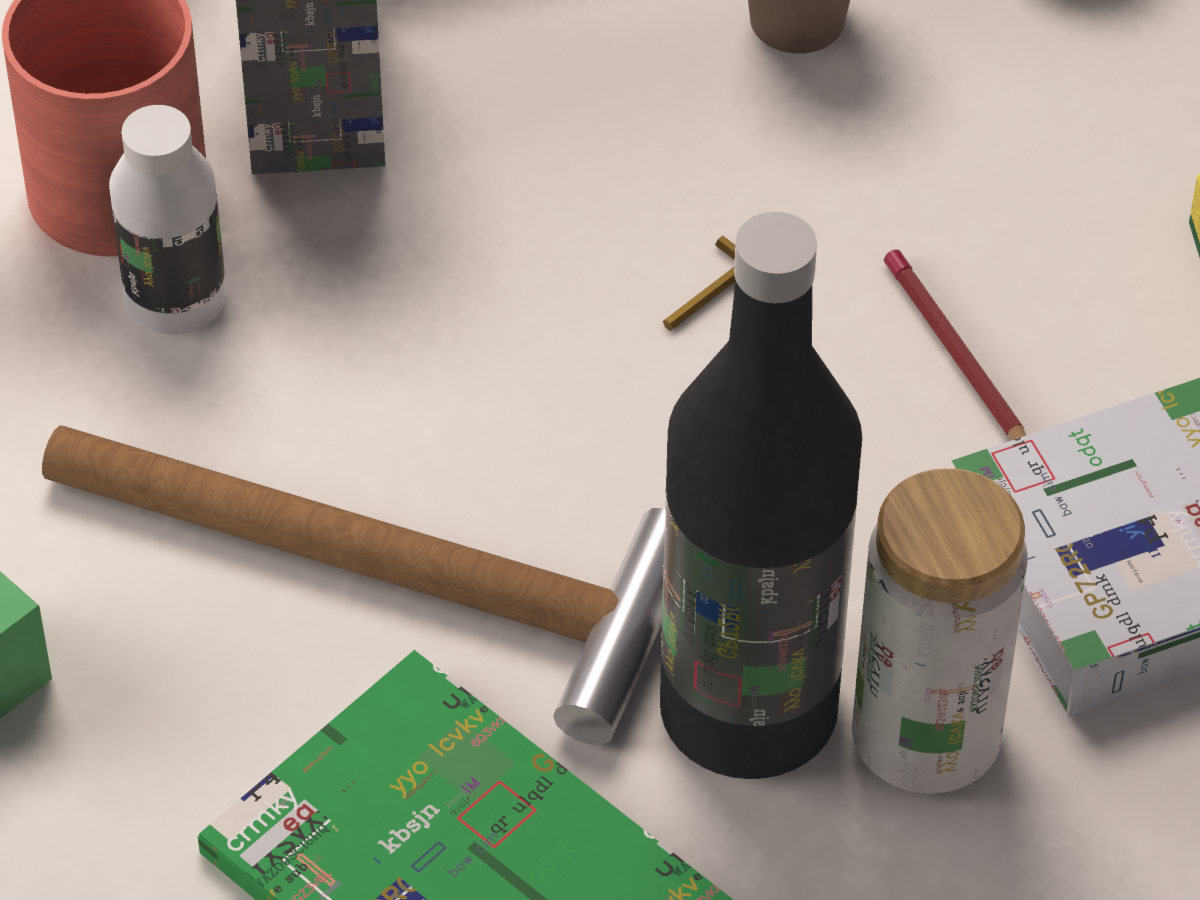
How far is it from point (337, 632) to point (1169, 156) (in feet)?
1.54

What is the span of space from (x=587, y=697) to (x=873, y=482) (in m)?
0.19

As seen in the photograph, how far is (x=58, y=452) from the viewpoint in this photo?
181.8cm

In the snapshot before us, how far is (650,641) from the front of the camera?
1.77 metres

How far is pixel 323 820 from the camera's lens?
1.71 meters

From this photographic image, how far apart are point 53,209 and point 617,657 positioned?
0.36 m

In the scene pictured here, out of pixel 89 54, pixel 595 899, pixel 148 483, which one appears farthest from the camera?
pixel 89 54

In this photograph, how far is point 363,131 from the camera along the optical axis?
193.1 centimetres

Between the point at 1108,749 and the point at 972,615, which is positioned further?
the point at 1108,749

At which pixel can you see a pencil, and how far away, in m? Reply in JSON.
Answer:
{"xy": [954, 344], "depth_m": 1.877}

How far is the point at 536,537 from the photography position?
182.0 cm

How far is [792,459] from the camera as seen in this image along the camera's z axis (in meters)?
1.59

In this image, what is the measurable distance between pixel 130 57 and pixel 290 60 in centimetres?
8.8

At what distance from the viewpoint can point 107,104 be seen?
1.84 meters

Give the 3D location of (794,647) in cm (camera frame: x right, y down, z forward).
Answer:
(7.8, 7.9, 167.2)

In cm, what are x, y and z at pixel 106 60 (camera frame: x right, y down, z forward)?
(-23.0, -18.1, 193.2)

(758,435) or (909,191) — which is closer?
(758,435)

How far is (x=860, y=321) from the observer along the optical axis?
189.6 cm
